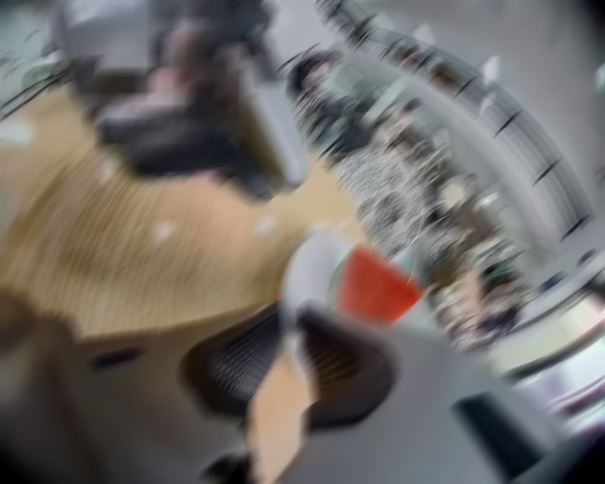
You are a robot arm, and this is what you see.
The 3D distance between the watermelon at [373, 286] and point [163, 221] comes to 16.5 cm.
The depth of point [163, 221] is 9.0 cm.
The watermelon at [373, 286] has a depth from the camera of 12.8 cm.
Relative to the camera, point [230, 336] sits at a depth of 6.6 cm.
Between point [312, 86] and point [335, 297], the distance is 382.2 cm.
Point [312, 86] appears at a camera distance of 239.3 cm.
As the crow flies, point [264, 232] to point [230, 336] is 8.7 cm.
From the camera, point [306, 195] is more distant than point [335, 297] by 6.0 cm.
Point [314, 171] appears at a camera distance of 25.1 cm.
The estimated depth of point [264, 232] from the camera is 13.7 cm.
